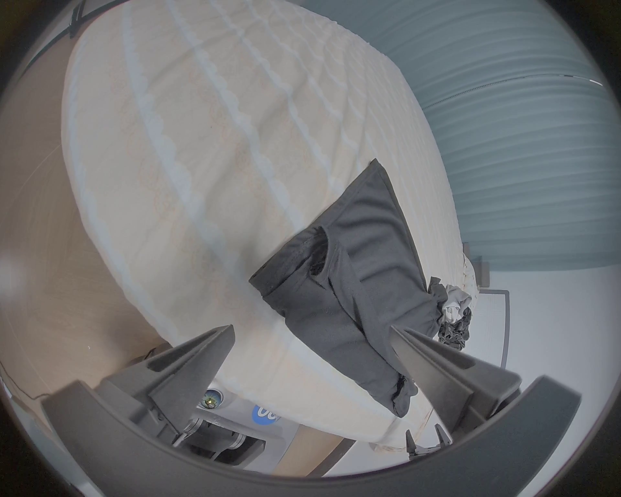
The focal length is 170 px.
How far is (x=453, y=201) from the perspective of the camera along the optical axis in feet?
3.160

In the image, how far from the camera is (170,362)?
0.151 ft

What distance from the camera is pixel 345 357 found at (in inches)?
7.84

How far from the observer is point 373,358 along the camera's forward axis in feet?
0.785

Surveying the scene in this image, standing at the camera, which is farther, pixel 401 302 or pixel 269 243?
pixel 401 302

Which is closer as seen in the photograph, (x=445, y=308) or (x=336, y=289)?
(x=336, y=289)

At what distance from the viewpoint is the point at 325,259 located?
0.173 m

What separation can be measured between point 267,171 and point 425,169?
0.612m

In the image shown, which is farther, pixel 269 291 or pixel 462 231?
pixel 462 231

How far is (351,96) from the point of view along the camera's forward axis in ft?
0.808

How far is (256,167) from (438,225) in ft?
2.177

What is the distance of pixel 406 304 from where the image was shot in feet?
1.015

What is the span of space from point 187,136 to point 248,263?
12.3cm

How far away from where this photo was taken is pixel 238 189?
0.134m

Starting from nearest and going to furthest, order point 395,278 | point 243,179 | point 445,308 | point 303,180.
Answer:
point 243,179, point 303,180, point 395,278, point 445,308

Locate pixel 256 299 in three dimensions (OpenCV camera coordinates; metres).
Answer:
(-0.047, 0.045, 0.140)

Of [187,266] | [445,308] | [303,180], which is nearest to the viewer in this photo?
[187,266]

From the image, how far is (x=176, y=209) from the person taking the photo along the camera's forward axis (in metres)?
0.104

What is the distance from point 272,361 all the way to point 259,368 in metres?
0.014

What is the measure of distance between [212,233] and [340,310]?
0.528 ft

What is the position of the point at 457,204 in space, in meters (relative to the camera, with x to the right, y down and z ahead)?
(1.364, -0.400, 1.207)

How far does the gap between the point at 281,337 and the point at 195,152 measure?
182 millimetres

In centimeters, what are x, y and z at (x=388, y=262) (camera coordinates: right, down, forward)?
(13.3, 2.4, 26.7)
